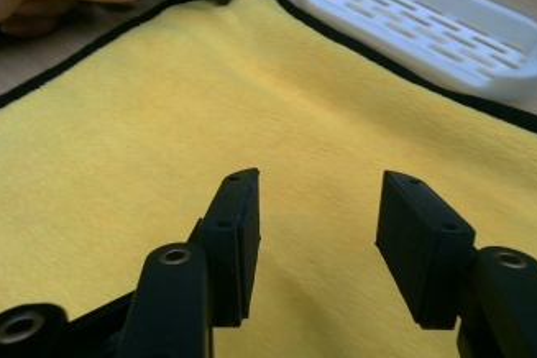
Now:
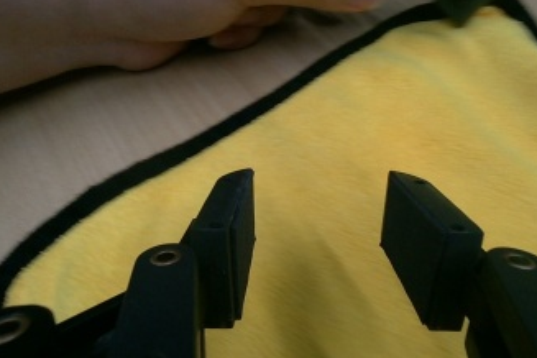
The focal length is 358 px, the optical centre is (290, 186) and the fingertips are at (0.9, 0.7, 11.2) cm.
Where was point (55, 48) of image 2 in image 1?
out of view
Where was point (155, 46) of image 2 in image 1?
out of view
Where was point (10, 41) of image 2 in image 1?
out of view
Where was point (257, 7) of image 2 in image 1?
out of view
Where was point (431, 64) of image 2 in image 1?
[198, 31]
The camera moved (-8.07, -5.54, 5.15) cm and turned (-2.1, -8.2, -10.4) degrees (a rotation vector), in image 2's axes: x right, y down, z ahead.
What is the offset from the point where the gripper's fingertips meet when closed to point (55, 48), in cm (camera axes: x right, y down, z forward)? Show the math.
In image 1: out of view, so can't triangulate
Estimated depth ~ 15.9 cm
Right of the camera ~ -10.6 cm
Down from the camera ~ -6.2 cm
Offset = (right, down, depth) - fingertips = (-10.6, -6.2, 15.9) - (0.9, 0.7, 11.2) = (-11.5, -6.9, 4.7) cm
Between the fingers? no
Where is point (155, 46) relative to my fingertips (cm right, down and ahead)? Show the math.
In image 1: out of view, so can't triangulate
Estimated depth ~ 17.5 cm
Right of the camera = (x - centre x) * depth / focal length = (155 - 290) * 17.5 / 358 = -6.6 cm
Down from the camera = (y - centre y) * depth / focal length = (46 - 186) * 17.5 / 358 = -6.8 cm
Offset = (right, down, depth) - fingertips = (-6.6, -6.8, 17.5) - (0.9, 0.7, 11.2) = (-7.5, -7.5, 6.3) cm
Between the fingers? no
